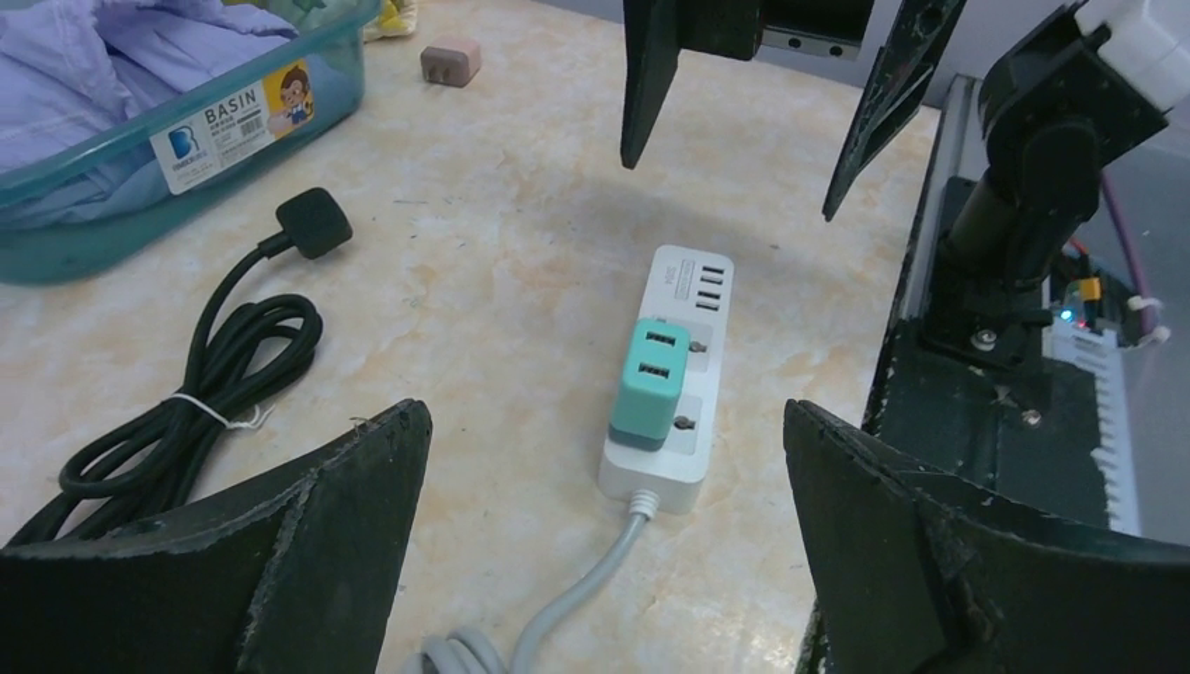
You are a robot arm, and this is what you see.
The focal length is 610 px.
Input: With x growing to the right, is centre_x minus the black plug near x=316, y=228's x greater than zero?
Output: yes
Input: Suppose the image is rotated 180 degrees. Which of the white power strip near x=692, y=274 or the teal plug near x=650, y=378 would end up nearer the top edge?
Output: the teal plug
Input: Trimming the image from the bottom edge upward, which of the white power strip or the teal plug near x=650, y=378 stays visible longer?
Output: the white power strip
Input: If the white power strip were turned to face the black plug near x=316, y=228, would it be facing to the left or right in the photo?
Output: left
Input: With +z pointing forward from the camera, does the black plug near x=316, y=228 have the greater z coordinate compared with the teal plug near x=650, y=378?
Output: yes
